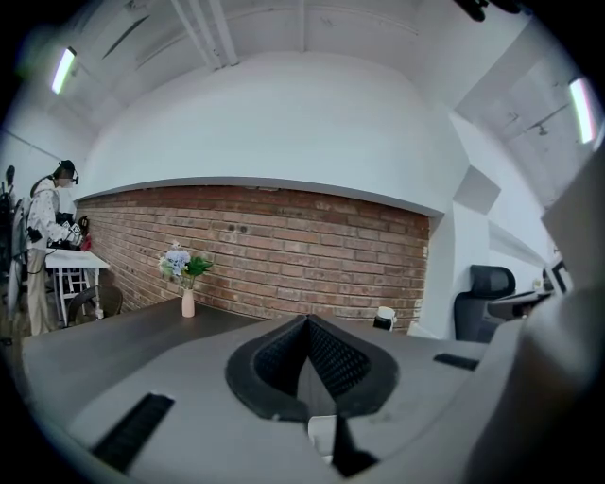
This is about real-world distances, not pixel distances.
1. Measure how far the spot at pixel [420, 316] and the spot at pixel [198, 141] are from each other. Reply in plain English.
That's roughly 1.673 meters.
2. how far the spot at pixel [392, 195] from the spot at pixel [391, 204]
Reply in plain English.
Somewhere around 0.081 meters.
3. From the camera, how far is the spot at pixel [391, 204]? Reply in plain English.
It's roughly 0.648 meters from the lens.
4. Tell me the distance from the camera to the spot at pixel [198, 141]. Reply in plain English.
The camera is 0.617 meters from the spot at pixel [198, 141].
